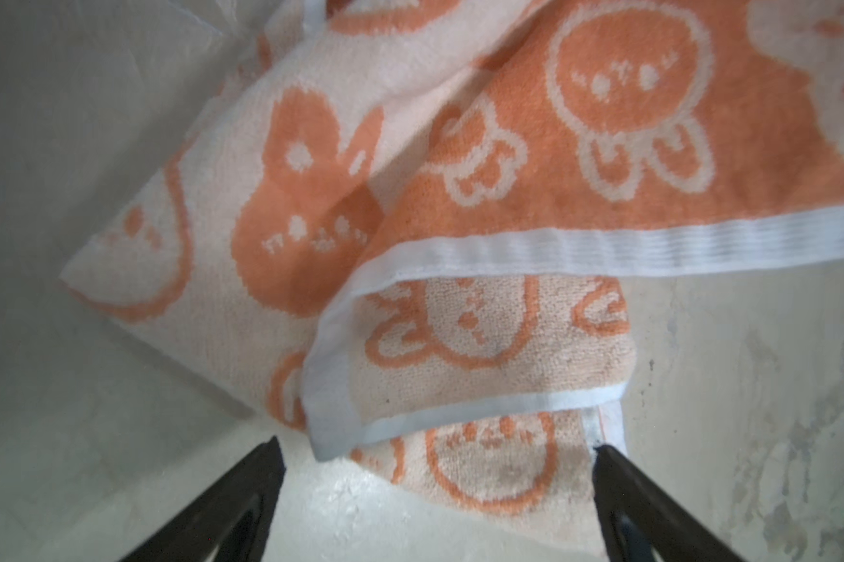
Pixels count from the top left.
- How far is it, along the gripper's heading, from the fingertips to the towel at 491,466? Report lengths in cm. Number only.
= 1.9
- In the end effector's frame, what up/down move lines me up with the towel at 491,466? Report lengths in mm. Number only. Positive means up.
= -27
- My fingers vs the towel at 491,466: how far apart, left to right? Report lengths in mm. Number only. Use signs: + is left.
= -22
